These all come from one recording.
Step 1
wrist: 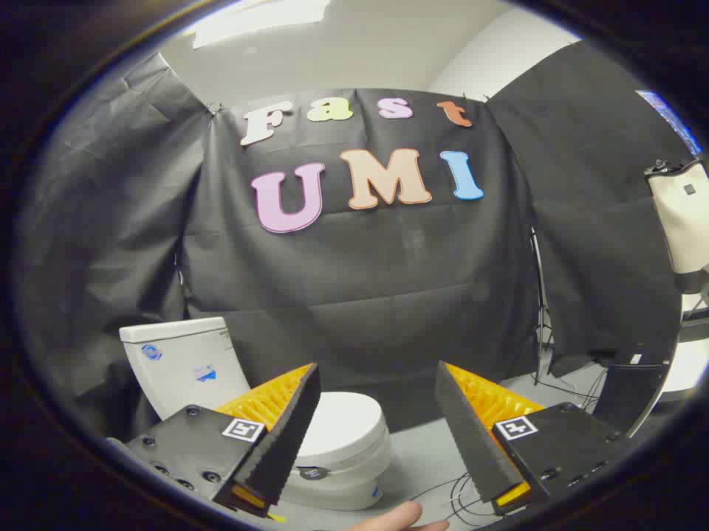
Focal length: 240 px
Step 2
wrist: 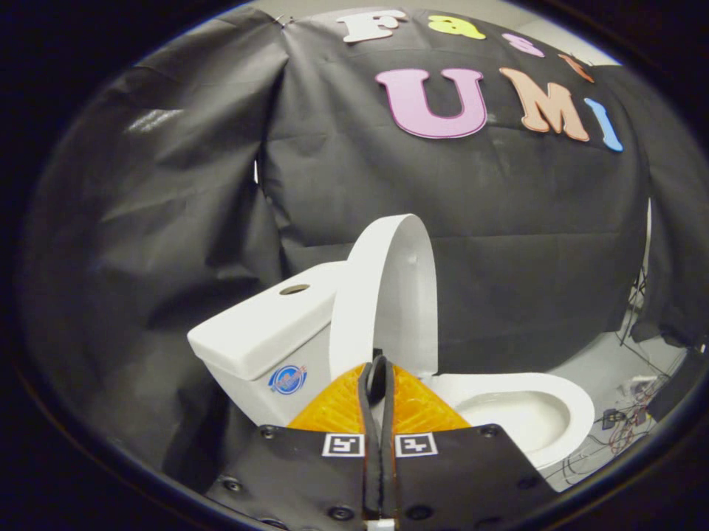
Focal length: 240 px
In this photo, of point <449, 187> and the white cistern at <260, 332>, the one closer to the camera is the white cistern at <260, 332>.
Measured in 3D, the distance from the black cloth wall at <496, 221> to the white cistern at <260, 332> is 0.632 m.
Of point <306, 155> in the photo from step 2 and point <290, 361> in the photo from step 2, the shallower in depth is point <290, 361> in the photo from step 2.
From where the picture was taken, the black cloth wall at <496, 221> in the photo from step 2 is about 0.571 m away.
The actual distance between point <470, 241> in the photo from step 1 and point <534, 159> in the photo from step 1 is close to 0.689 m.
